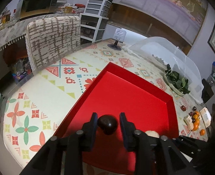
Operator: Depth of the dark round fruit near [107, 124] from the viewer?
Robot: 0.103 metres
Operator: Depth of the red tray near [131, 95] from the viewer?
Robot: 0.225 metres
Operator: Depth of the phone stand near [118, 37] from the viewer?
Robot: 0.404 metres
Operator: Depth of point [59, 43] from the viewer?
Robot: 0.415 metres
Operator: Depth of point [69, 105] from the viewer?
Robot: 0.157 metres
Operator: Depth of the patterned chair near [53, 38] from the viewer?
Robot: 0.353 metres
